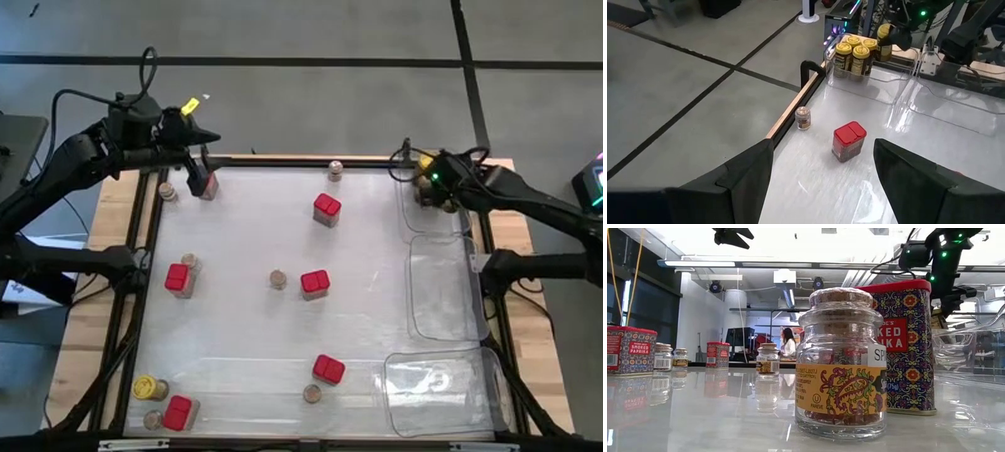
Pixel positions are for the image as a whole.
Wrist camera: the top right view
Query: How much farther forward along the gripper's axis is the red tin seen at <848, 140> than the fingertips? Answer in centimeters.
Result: 29.2 centimeters
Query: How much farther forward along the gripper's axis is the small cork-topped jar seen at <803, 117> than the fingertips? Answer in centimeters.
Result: 39.1 centimeters
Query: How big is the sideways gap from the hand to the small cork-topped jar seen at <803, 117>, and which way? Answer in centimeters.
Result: 2.2 centimeters to the left
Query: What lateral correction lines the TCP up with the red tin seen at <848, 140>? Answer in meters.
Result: 0.078 meters to the right
